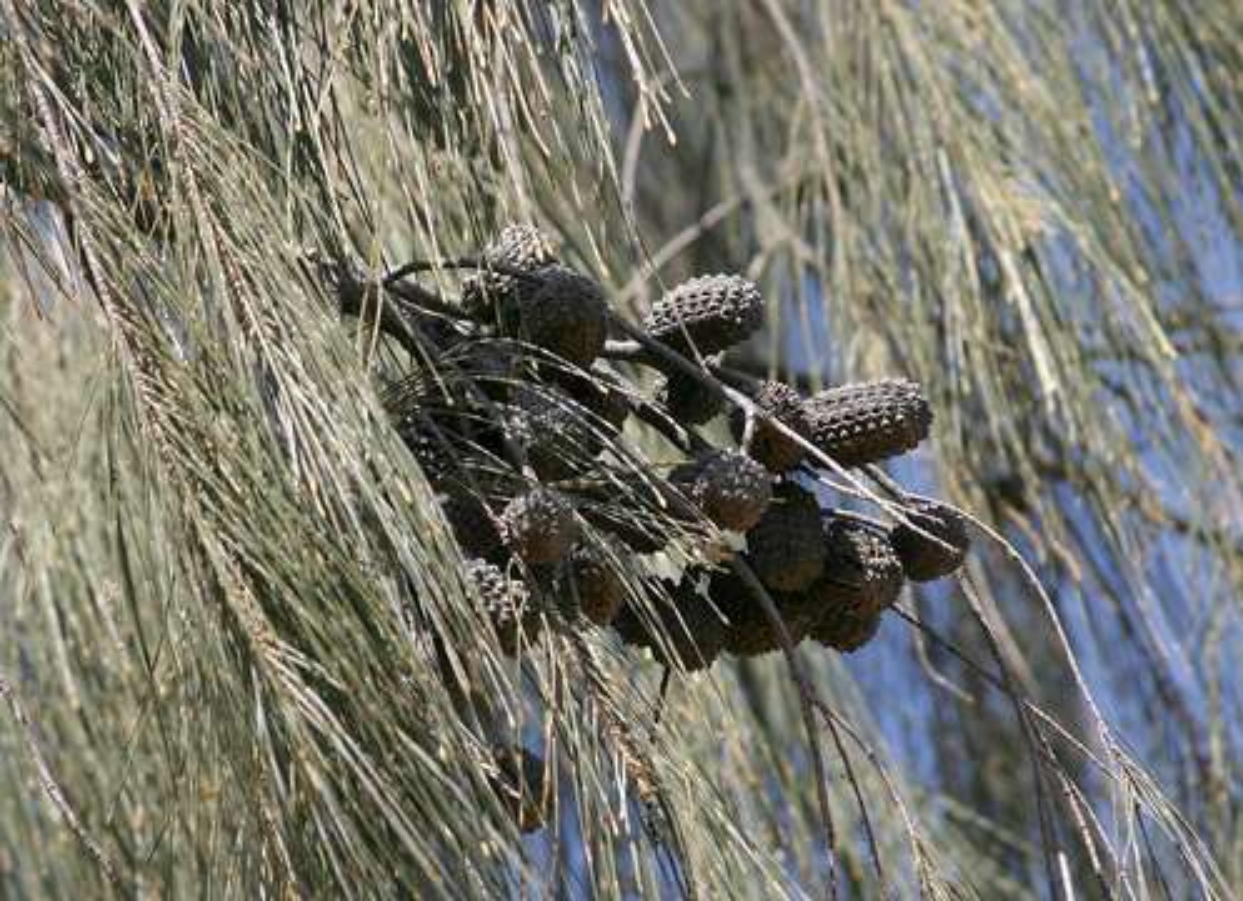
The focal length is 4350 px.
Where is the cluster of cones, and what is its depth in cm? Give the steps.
Pixel: (608, 506)
Edges: (328, 271), (939, 576)
Apparent span = sqrt((939 - 328)^2 + (576 - 271)^2) = 683 px
Real span ≈ 13.0 cm
Depth = focal length * real span / apparent span = 4350 * 13.0 / 683 = 82.8 cm
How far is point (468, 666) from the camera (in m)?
0.78
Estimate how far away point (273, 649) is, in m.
0.76
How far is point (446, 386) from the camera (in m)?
0.82
